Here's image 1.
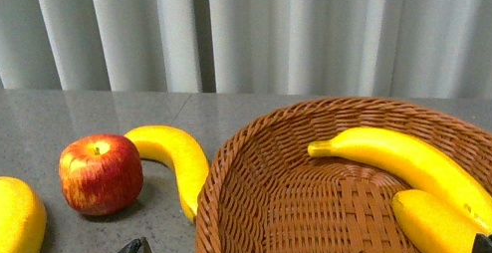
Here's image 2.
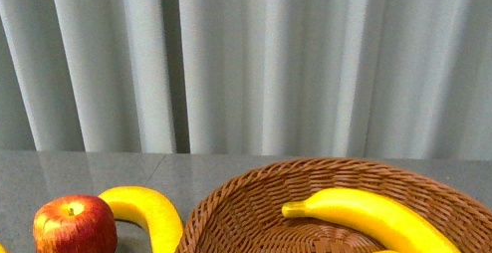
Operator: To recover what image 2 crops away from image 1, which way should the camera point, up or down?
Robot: down
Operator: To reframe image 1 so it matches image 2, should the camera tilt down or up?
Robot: up
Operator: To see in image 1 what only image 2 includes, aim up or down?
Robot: up
